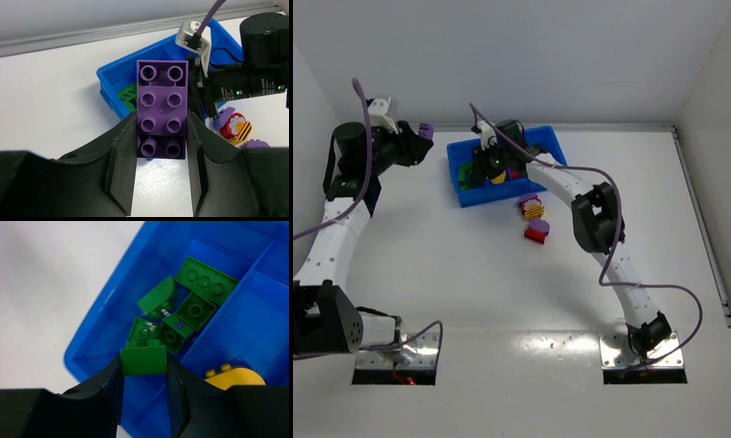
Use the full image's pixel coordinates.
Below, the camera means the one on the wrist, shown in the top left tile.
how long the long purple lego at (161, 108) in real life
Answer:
6.2 centimetres
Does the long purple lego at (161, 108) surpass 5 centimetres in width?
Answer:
no
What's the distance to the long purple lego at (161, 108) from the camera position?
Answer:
12.9 centimetres
